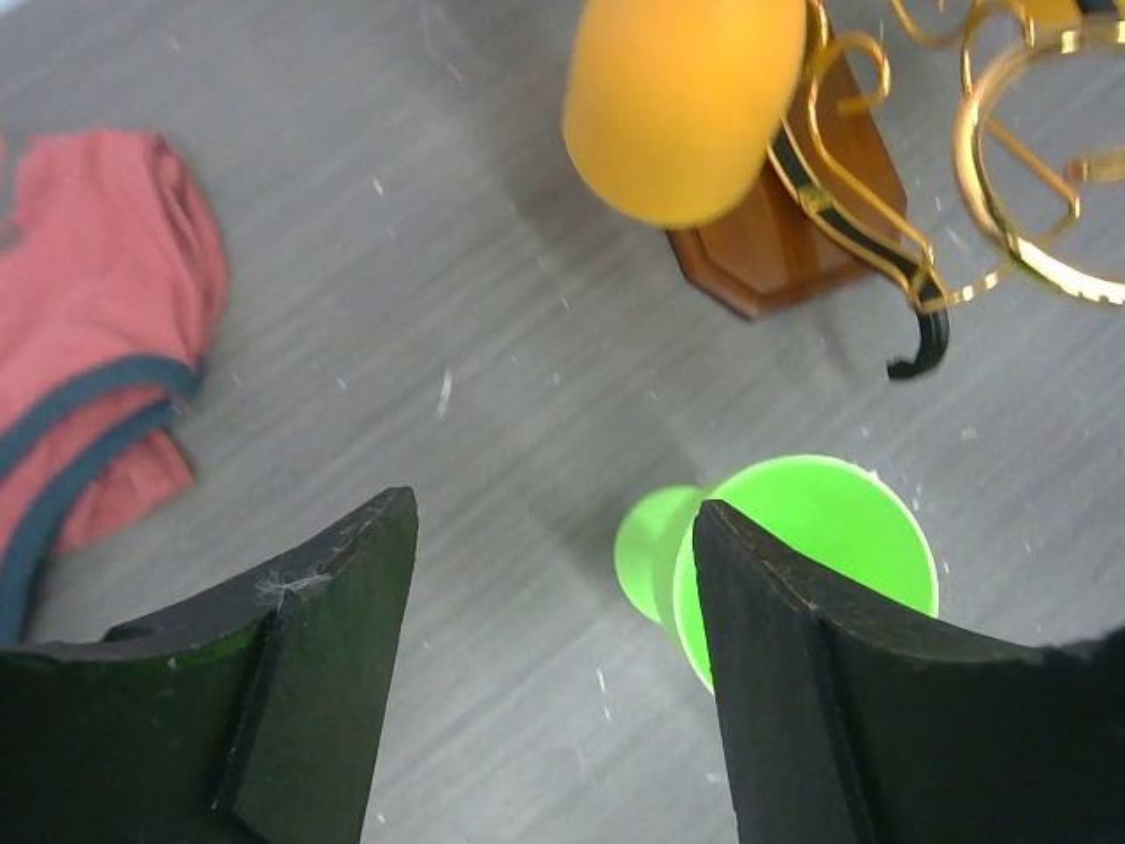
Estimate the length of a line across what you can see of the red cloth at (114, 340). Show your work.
Actual size ≈ 20.7 cm
Endpoints: (114, 130), (114, 530)
Size in pixels = 530 - 130 = 400 px
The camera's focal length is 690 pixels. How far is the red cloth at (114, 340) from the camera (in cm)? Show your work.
Distance from the camera = focal length × actual size / size in pixels = 690 × 20.7 / 400 = 35.7 cm
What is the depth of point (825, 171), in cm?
38.4
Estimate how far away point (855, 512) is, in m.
0.223
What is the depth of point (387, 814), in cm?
35.0
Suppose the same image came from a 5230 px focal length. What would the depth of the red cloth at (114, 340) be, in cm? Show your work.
Distance from the camera = focal length × actual size / size in pixels = 5230 × 20.7 / 400 = 270.7 cm
